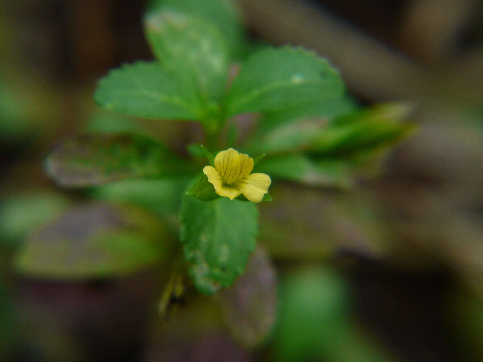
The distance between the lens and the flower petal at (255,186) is 6 centimetres.
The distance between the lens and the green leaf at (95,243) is 9 centimetres.
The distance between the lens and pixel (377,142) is 8 centimetres.
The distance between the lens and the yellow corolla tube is 7 centimetres.
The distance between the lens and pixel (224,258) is 7 centimetres.
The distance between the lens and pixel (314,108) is 9 centimetres.
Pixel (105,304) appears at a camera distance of 11 centimetres.
